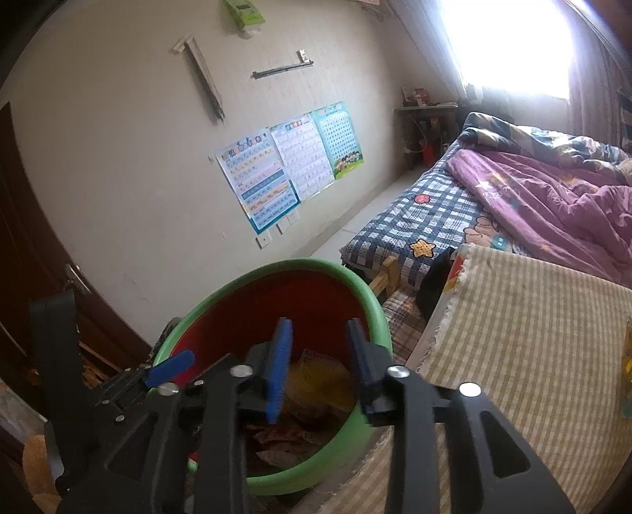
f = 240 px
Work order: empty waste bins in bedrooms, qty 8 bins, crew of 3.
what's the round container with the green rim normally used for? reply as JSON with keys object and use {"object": "bin", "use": "holding trash"}
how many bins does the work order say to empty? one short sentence The work order says to empty 8 bins.
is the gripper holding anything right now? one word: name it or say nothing Nothing
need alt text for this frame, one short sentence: A black gripper with blue tips hovers over a green-rimmed bin in a bedroom with a bed and wall charts.
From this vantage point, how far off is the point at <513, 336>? Roughly 6.6 inches.
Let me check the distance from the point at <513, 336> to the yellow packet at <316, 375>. Roughly 9.3 inches.
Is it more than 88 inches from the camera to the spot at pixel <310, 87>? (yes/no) No.
